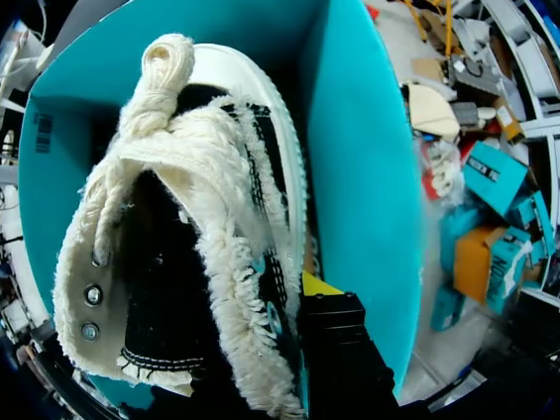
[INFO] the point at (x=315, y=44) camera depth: 5.1 inches
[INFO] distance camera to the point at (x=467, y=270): 29.8 inches
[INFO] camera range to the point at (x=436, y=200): 38.2 inches
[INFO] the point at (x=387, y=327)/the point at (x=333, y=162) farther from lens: the point at (x=333, y=162)
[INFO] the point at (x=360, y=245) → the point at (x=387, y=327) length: 2.4 inches
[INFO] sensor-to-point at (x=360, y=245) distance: 5.1 inches
